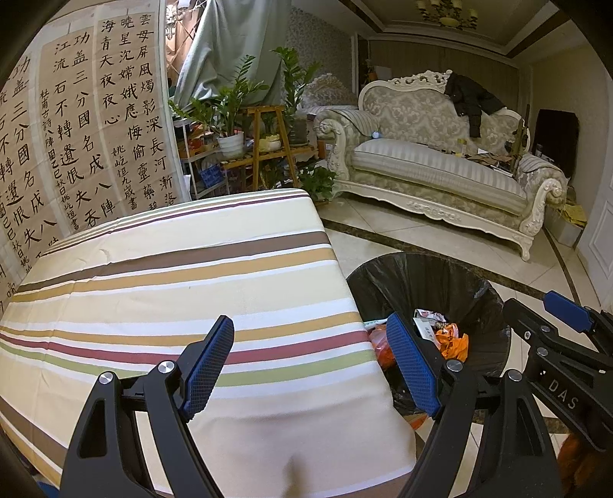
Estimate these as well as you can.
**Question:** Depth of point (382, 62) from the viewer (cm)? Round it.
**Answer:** Its depth is about 348 cm.

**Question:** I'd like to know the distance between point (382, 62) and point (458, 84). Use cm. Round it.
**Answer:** The distance is about 347 cm.

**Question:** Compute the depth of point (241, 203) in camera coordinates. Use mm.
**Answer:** The camera is 404 mm from point (241, 203).

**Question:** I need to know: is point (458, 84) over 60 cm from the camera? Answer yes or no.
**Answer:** Yes

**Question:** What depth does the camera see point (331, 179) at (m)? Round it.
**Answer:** Depth: 1.53 m.

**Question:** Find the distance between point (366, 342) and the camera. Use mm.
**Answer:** The depth is 184 mm.

